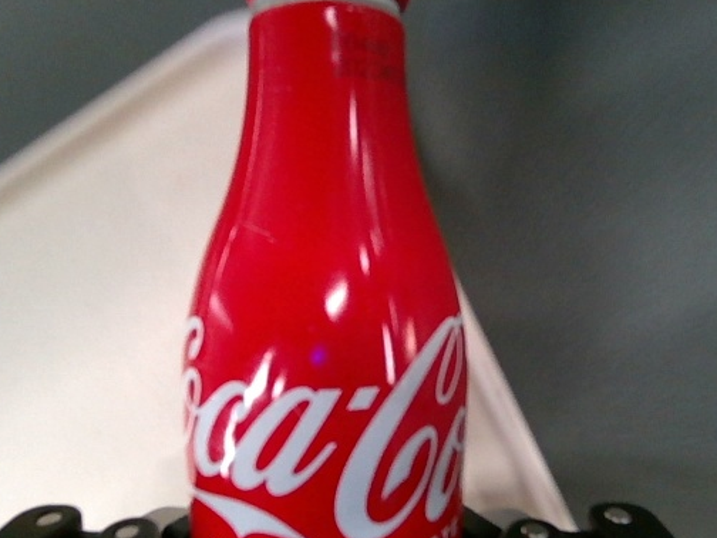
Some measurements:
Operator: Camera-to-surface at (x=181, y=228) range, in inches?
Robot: Somewhere near 7.6 inches.
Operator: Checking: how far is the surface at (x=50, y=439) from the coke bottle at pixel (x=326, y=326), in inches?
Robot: I'd say 7.5 inches.
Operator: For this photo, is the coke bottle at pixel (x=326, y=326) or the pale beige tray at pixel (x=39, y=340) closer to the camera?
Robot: The coke bottle, it seems.
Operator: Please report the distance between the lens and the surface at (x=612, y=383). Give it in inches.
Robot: Looks like 6.5 inches.
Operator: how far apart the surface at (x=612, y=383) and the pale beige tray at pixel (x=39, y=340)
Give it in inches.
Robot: Roughly 8.2 inches.
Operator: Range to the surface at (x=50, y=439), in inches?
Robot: Depth: 8.5 inches.
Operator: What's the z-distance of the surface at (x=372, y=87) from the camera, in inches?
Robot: The surface at (x=372, y=87) sits about 3.5 inches away.
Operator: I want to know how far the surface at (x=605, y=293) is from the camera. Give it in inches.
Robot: It's about 6.5 inches away.
